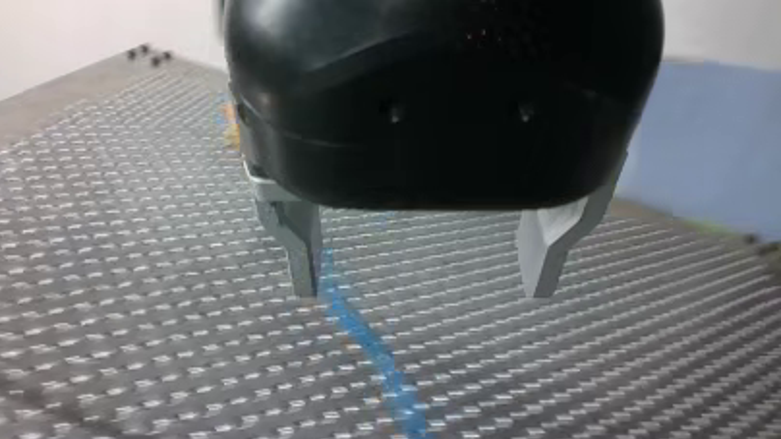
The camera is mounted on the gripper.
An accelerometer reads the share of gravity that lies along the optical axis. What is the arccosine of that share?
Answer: ~61 degrees.
